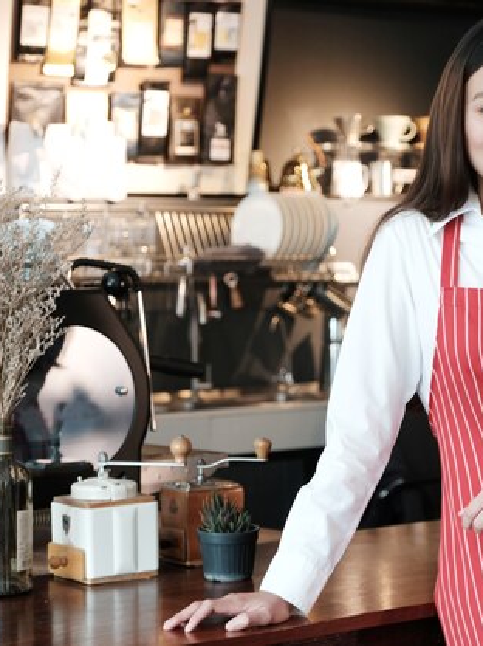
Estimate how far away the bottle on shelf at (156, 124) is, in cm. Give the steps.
Opposite edges: (157, 81), (152, 156)
True span: about 27.9 cm
Span in pixels = sqrt((157 - 152)^2 + (156 - 81)^2) = 75 px
Focal length: about 1550 px
Depth = focal length * true span / span in pixels = 1550 * 27.9 / 75 = 576.6 cm
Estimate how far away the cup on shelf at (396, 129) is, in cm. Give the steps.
Opposite edges: (376, 131), (417, 131)
True span: about 16.6 cm
Span in pixels = 417 - 376 = 41 px
Depth = focal length * true span / span in pixels = 1550 * 16.6 / 41 = 627.6 cm
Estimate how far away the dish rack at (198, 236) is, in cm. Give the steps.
Opposite edges: (157, 234), (230, 231)
True span: about 27.5 cm
Span in pixels = sqrt((230 - 157)^2 + (234 - 231)^2) = 73 px
Depth = focal length * true span / span in pixels = 1550 * 27.5 / 73 = 583.9 cm
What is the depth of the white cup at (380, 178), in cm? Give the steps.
Opposite edges: (381, 159), (381, 197)
True span: about 15.2 cm
Span in pixels = 197 - 159 = 38 px
Depth = focal length * true span / span in pixels = 1550 * 15.2 / 38 = 620.0 cm
